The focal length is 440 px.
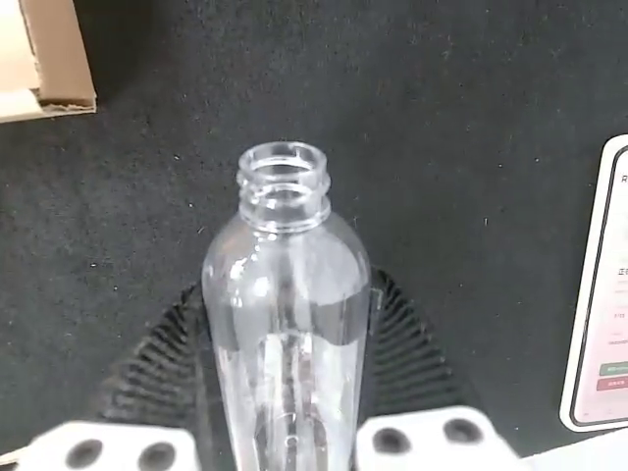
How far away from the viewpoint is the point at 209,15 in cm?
17.4

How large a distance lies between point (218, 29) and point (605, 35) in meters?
0.16

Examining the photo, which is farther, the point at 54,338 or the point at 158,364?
the point at 54,338

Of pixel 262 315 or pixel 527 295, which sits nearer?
pixel 262 315

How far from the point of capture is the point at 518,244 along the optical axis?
0.702 ft

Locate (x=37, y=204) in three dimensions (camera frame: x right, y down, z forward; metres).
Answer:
(-0.113, -0.011, 0.187)

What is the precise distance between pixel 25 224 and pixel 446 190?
7.24 inches

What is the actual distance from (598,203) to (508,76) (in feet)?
0.25

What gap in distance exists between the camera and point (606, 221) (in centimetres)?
21.2

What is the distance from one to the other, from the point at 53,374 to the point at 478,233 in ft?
0.69

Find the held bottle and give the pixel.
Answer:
(289, 334)

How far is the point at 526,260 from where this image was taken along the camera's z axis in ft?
0.71

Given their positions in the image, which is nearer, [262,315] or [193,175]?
[262,315]

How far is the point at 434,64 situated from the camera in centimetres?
18.8

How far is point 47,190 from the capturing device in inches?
7.31

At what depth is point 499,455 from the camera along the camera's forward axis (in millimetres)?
73

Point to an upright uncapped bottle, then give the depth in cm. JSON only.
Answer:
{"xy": [282, 285], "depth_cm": 10.7}

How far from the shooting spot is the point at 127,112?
0.594ft

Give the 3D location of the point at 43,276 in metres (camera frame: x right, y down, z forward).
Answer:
(-0.115, 0.020, 0.195)
